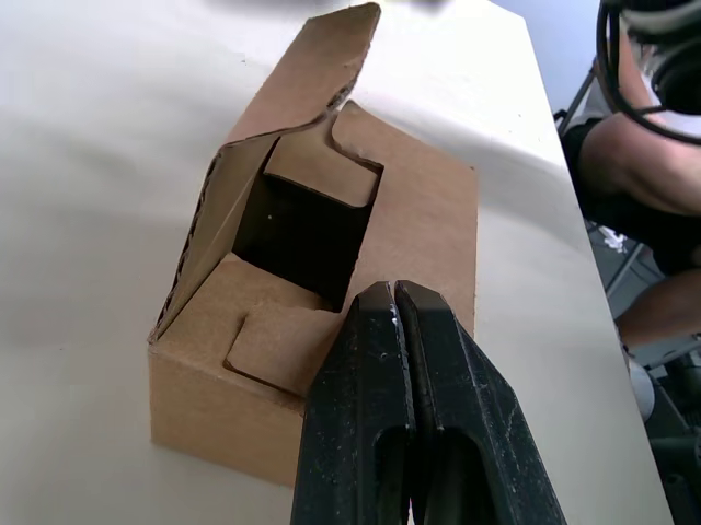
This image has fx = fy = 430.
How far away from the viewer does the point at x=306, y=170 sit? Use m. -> 0.127
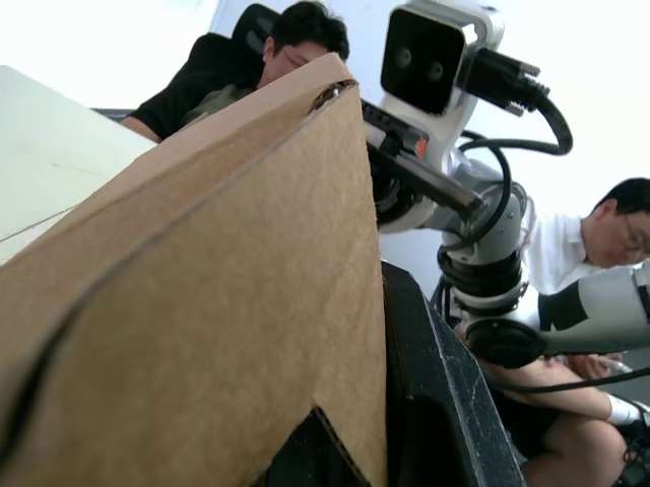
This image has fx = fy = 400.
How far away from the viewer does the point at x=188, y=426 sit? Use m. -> 0.044
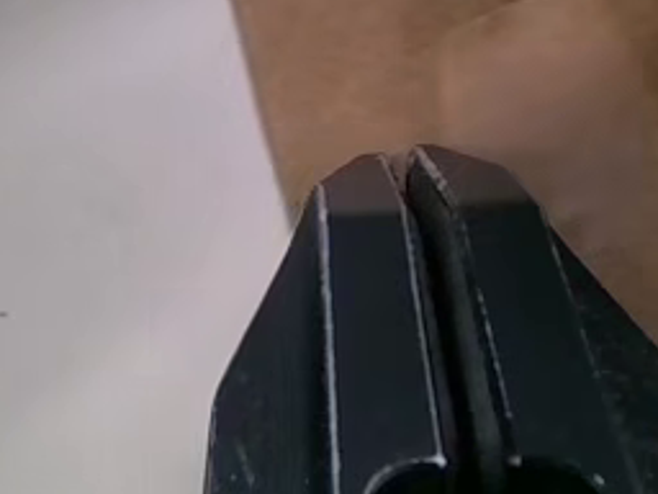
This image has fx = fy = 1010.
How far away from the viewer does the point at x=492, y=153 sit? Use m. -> 0.104
